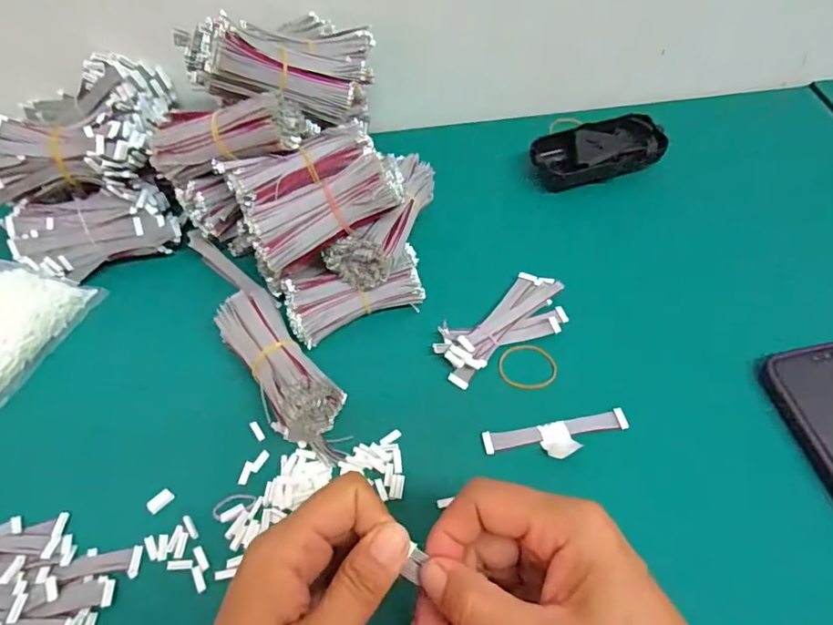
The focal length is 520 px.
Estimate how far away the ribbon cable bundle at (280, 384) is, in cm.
33.8
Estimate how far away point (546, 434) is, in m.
0.311
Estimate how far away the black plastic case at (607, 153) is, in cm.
44.7
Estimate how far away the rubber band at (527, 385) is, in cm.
35.3
